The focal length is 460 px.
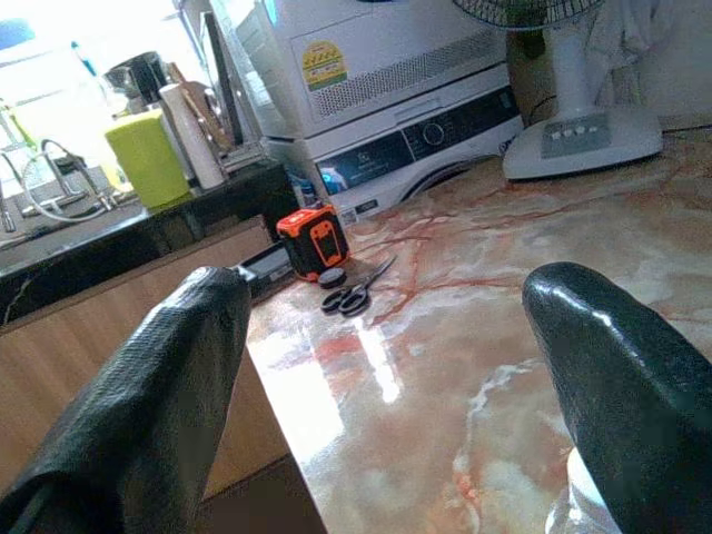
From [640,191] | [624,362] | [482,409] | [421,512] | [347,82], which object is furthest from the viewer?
[347,82]

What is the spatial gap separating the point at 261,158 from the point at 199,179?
0.622 feet

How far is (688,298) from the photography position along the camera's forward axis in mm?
390

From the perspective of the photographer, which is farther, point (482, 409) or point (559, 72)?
point (559, 72)

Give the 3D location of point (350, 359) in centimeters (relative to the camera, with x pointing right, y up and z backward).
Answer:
(-0.6, -10.0, -47.4)

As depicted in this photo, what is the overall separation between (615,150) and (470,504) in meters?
0.60

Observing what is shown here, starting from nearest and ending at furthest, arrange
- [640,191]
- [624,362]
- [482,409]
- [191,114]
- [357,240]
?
[624,362], [482,409], [640,191], [357,240], [191,114]

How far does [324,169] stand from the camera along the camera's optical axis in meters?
1.03

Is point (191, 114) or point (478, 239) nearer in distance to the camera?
point (478, 239)

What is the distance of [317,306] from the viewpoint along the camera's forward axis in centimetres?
60.9

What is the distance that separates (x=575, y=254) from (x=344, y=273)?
0.998 ft

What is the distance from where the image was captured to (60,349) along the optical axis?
1.04 m

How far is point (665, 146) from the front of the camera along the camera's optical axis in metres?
0.72

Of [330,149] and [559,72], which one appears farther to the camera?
[330,149]

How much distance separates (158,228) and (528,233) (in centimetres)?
81.3

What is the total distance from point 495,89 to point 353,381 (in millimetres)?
938

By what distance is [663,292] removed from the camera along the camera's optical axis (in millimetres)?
408

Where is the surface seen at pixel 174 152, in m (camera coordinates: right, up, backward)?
(-0.485, 0.296, -1.208)

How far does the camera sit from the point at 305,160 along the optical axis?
1.08m

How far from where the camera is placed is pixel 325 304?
23.60 inches

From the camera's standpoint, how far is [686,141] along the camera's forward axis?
0.71 meters

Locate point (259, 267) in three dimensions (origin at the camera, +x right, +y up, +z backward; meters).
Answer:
(-0.157, -0.006, -0.740)

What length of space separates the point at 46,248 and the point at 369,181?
2.608ft
